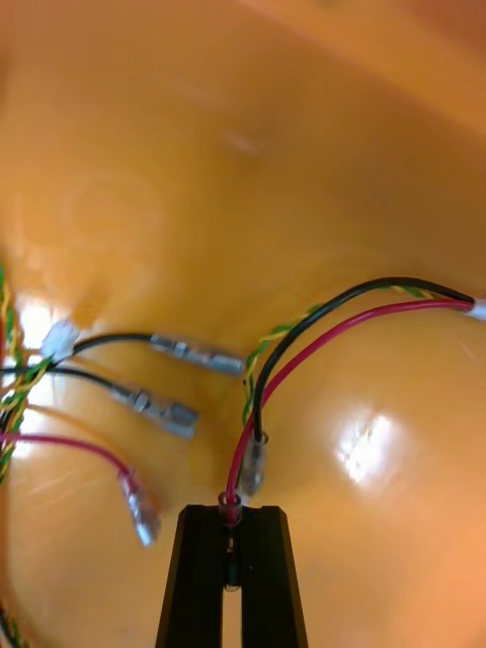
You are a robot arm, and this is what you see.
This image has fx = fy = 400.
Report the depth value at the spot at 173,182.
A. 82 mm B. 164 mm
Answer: A.
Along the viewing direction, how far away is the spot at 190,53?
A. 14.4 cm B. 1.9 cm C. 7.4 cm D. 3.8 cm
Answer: C.
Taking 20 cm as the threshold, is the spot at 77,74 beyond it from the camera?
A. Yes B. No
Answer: B.
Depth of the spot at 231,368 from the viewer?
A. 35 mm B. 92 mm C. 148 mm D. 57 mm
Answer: B.
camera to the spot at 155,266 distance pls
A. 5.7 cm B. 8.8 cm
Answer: B.
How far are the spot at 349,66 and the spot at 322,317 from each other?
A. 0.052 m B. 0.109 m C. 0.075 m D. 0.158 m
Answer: A.
